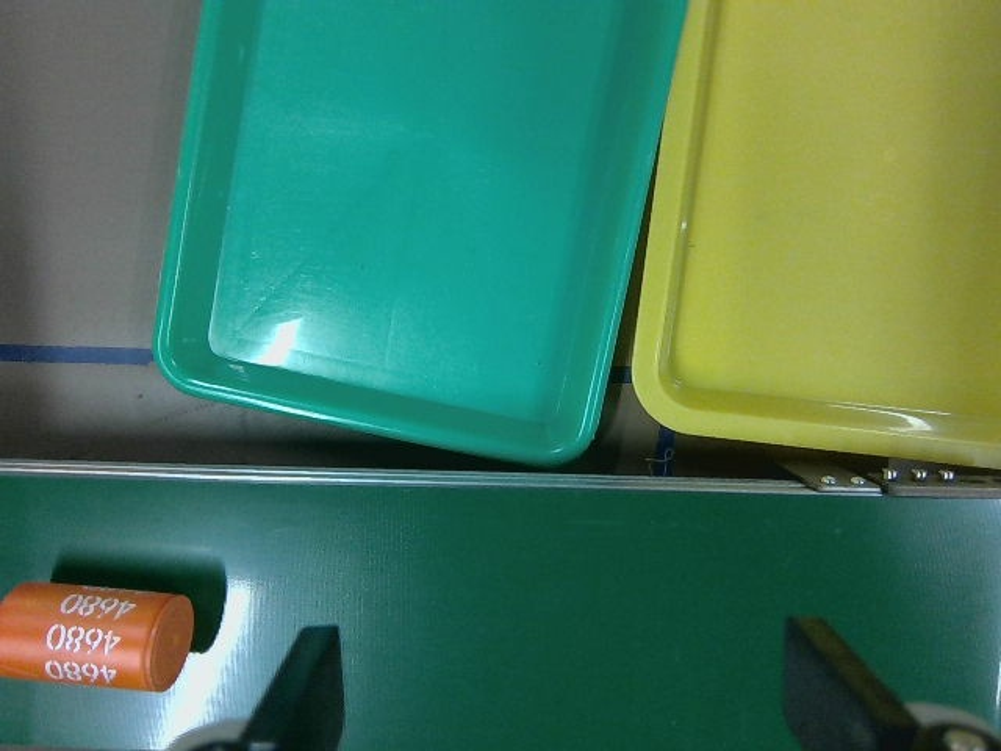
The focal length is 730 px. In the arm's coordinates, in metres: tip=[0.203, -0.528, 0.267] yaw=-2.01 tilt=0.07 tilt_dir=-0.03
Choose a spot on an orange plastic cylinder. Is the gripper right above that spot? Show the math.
Orange plastic cylinder: pixel (102, 637)
Spot straight below the gripper: (539, 458)
Error right in the picture ≈ -0.205 m
Error up in the picture ≈ -0.067 m
Picture right, in the arm's axes = (cos(yaw), sin(yaw)) = (cos(-2.01), sin(-2.01)) = (-0.425, -0.905)
Picture up, in the arm's axes = (-sin(yaw), cos(yaw)) = (0.905, -0.425)
Move = error right × picture right + error up × picture up = -0.205 × (-0.425, -0.905) + (-0.067) × (0.905, -0.425) = (0.026, 0.214) m
Target = tip + move = (0.203, -0.528) + (0.026, 0.214) = (0.229, -0.314) m
Distance to move = √(0.026² + 0.214²) = 0.216 m
Lined up (within 0.02 m)? 0.216 ≥ 0.02, so no
